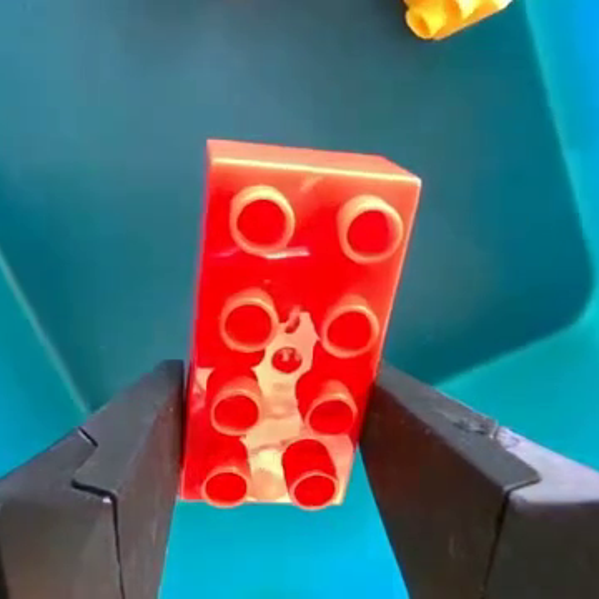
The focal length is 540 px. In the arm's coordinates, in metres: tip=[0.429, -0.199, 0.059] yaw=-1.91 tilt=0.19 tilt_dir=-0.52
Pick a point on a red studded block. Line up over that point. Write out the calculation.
Red studded block: pixel (301, 316)
Going straight down, the gripper lands at: (282, 391)
Error right in the image ≈ 0.000 m
Error up in the image ≈ 0.019 m
Image right, in the arm's axes = (cos(yaw), sin(yaw)) = (cos(-1.91), sin(-1.91)) = (-0.333, -0.943)
Image up, in the arm's axes = (-sin(yaw), cos(yaw)) = (0.943, -0.333)
Move = error right × image right + error up × image up = 0.000 × (-0.333, -0.943) + 0.019 × (0.943, -0.333) = (0.018, -0.006) m
Target = tip + move = (0.429, -0.199) + (0.018, -0.006) = (0.447, -0.205) m
Distance to move = √(0.018² + (-0.006)²) = 0.019 m
Lined up already (within 0.02 m)? 0.019 < 0.02, so yes
